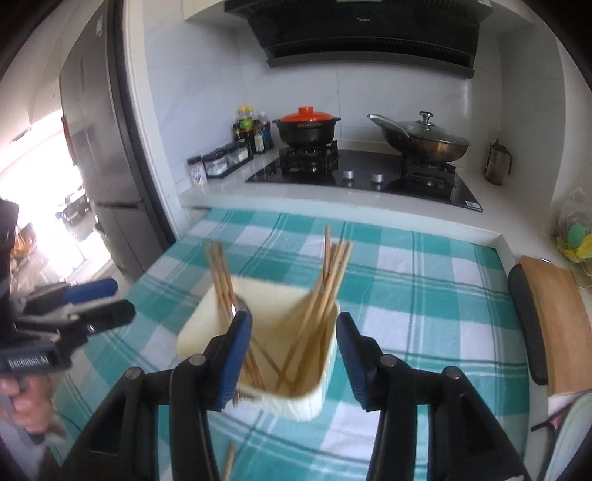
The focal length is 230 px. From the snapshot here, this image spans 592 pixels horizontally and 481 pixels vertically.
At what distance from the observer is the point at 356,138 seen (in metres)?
0.929

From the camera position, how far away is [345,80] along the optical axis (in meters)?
0.763

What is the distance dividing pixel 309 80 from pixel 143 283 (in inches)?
41.11

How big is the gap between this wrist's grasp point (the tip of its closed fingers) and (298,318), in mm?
159

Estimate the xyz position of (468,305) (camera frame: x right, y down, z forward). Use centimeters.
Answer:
(33.7, 9.4, 33.2)

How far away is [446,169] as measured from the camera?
1.923ft

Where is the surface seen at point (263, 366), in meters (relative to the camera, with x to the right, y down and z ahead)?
(-0.039, 0.152, 0.284)

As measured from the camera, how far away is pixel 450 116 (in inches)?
26.37

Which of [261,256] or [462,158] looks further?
[462,158]

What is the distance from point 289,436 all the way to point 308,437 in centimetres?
2.5

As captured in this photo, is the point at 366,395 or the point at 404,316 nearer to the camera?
the point at 366,395

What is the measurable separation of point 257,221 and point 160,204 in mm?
408

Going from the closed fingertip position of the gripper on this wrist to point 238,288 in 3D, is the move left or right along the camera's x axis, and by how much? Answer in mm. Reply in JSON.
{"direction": "left", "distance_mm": 70}

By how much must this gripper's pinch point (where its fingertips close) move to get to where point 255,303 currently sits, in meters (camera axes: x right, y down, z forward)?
(-0.049, 0.025, 0.162)

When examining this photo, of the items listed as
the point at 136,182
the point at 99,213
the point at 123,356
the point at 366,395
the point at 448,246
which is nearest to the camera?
the point at 366,395

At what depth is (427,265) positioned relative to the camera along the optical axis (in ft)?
1.395

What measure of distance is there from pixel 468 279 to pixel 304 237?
39.8 cm

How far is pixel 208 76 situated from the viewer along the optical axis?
690mm

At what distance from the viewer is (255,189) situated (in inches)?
26.29

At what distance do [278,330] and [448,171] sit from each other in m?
0.703

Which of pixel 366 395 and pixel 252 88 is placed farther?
pixel 252 88

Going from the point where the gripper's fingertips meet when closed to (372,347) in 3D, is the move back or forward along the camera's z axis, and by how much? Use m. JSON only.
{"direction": "back", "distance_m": 0.043}

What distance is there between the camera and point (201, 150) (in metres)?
0.802

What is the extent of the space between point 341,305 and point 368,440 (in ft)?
0.757

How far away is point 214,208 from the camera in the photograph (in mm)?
718

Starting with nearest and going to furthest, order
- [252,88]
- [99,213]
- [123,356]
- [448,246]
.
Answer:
[123,356] → [448,246] → [252,88] → [99,213]

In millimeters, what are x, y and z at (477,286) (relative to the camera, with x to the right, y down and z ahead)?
(389, 64, 357)
